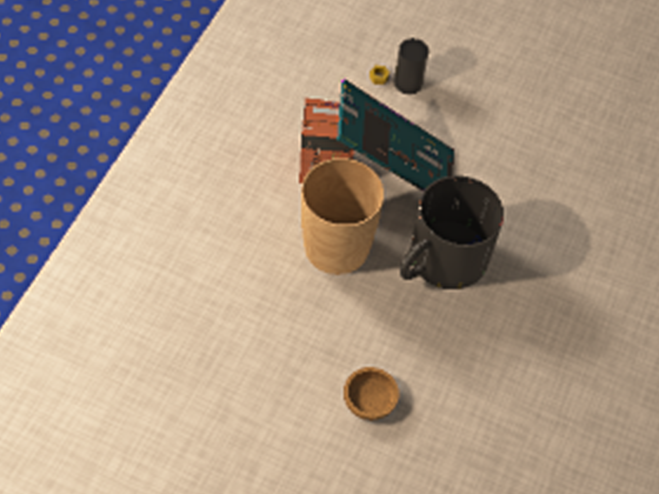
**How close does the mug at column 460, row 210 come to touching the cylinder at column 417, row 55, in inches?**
Around 6.6 in.

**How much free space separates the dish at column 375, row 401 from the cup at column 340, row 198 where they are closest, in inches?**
Around 4.3 in.

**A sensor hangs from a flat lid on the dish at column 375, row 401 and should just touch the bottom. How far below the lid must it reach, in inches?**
Around 0.5 in.

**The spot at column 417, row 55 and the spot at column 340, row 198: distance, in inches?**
Around 7.6 in.

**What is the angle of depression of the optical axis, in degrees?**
Around 57 degrees.

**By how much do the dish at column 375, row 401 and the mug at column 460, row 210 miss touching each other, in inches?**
Around 3.7 in.

